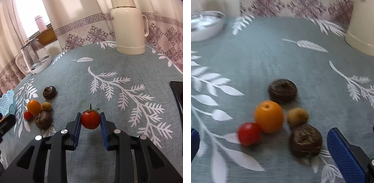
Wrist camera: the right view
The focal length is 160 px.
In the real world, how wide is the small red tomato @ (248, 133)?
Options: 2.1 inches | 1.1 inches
1.1 inches
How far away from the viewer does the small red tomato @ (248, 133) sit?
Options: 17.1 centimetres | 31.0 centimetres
17.1 centimetres
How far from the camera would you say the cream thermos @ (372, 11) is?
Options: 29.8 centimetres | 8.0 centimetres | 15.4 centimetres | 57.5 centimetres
29.8 centimetres
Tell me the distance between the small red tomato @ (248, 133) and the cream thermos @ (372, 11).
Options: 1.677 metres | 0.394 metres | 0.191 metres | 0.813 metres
0.394 metres
